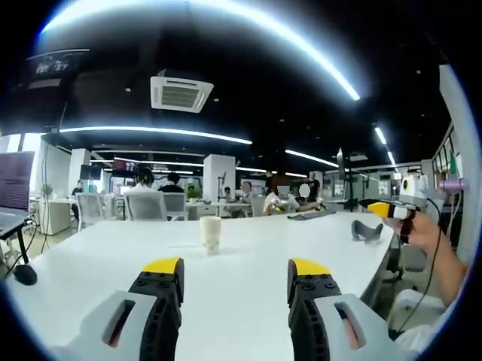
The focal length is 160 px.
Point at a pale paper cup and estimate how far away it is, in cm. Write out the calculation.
Pixel: (210, 235)
Edge pixels: (201, 235), (220, 235)
Span in pixels = 220 - 201 = 19 px
Actual span ≈ 6.6 cm
Distance from the camera = focal length × actual span / span in pixels = 160 × 6.6 / 19 = 55.6 cm
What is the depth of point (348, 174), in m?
1.693
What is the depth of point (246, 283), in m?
0.334
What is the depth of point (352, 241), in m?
0.555
